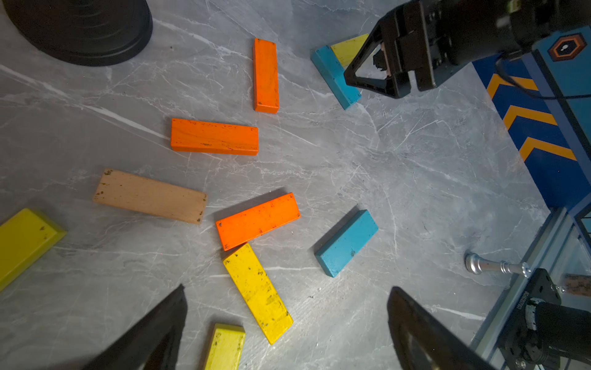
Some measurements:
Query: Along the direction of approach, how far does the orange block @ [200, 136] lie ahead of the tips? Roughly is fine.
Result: ~151 millimetres
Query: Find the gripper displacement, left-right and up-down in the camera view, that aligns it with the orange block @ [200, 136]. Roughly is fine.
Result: 93 millimetres left, 29 millimetres up
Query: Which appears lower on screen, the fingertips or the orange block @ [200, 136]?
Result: The fingertips
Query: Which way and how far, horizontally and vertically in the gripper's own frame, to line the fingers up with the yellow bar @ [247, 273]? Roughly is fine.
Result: 42 millimetres left, 81 millimetres down
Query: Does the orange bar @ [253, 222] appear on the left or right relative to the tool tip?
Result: Left
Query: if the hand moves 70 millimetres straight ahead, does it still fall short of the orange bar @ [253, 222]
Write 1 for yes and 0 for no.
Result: 1
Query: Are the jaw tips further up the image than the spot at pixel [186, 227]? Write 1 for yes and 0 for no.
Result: 0
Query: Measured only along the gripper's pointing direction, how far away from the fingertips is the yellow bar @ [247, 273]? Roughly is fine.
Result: ~83 millimetres
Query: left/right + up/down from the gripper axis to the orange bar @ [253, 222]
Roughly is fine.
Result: 38 millimetres left, 47 millimetres down
